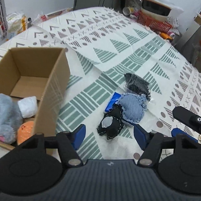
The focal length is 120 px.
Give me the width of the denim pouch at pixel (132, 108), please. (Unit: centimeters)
6.0

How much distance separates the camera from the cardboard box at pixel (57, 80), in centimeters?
19.4

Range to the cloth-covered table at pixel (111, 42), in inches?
15.4

